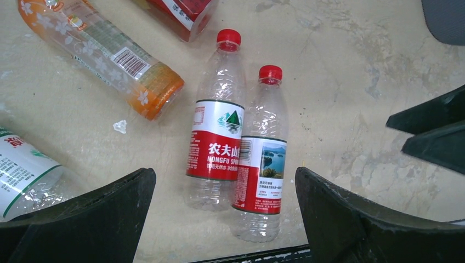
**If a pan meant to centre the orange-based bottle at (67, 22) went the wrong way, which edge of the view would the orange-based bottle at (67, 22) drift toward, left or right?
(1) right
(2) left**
2

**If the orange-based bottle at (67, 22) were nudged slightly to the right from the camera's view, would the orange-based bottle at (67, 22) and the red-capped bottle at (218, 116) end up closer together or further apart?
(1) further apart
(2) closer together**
2

